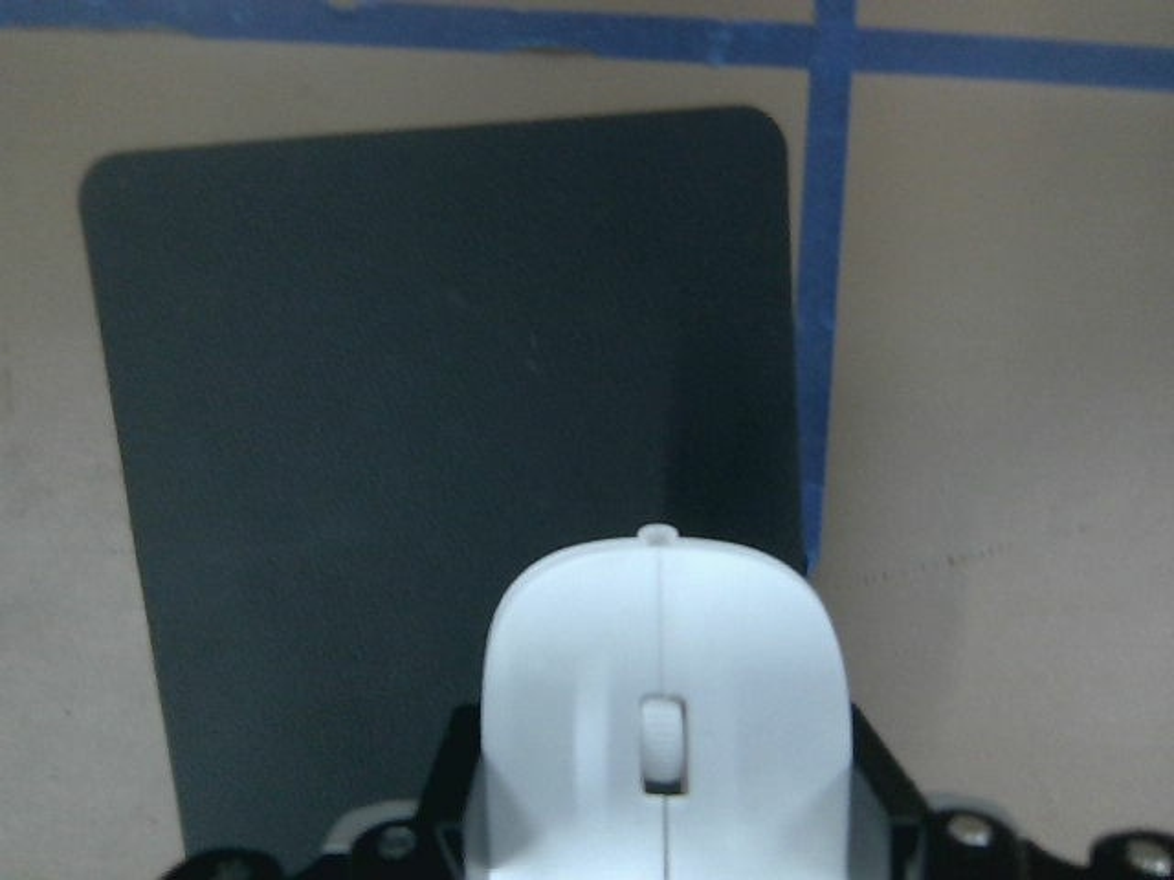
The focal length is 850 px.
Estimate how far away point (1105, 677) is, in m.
0.22
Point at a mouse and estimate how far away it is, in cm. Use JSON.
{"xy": [666, 710], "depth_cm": 12.6}
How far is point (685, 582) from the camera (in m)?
0.13
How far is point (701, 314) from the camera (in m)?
0.20
